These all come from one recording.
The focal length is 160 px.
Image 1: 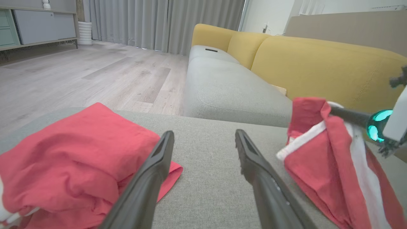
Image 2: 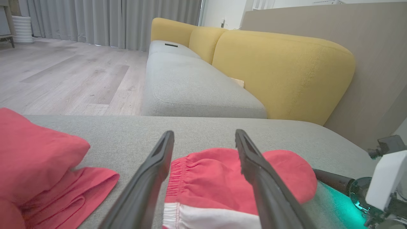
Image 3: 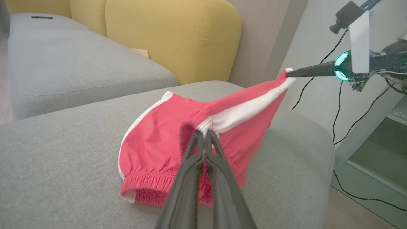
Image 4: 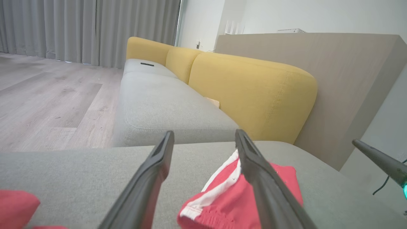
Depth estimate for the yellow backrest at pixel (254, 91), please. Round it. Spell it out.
seventy-nine centimetres
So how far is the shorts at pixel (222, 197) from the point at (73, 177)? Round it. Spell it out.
twenty-five centimetres
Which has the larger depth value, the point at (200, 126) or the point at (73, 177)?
the point at (200, 126)
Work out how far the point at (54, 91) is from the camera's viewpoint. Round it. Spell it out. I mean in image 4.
one hundred forty-three centimetres
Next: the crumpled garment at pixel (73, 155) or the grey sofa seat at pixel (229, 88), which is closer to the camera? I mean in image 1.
the crumpled garment
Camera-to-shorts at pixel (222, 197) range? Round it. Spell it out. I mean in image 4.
twenty-three centimetres
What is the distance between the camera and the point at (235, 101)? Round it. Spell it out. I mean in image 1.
sixty-five centimetres
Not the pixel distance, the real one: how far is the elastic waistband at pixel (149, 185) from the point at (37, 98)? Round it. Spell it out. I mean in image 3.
forty-nine centimetres
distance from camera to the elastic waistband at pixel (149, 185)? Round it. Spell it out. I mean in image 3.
sixteen centimetres
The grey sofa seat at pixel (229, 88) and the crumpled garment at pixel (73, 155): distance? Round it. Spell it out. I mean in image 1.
sixty-seven centimetres
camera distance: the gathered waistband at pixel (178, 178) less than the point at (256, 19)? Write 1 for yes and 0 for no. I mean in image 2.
1
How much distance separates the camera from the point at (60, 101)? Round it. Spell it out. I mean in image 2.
one hundred one centimetres
